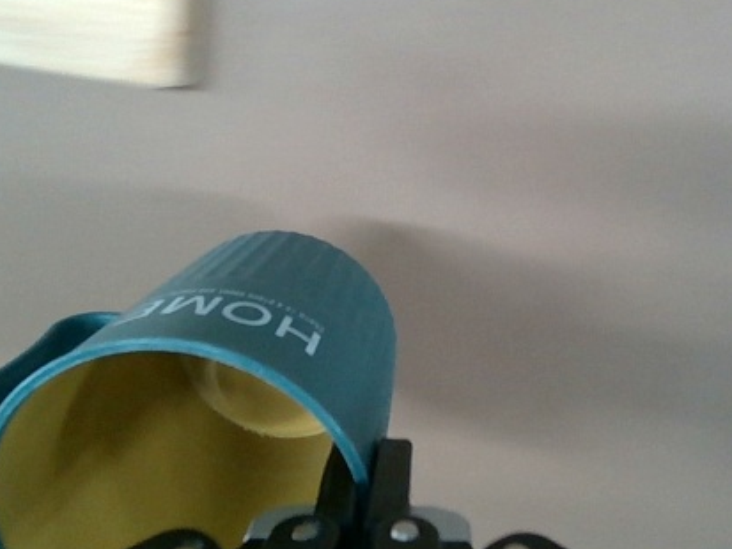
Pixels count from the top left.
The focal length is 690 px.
**Guess how far point (461, 234) is from the lens. (Unit: inches) Return JSON.**
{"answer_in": 10.8}

**Guess how far point (724, 390) is from the lens. (Unit: inches) Return JSON.**
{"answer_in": 11.0}

**Guess how far the cup seen at (266, 335) is from the lens. (Unit: inches) Return JSON.**
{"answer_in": 5.4}

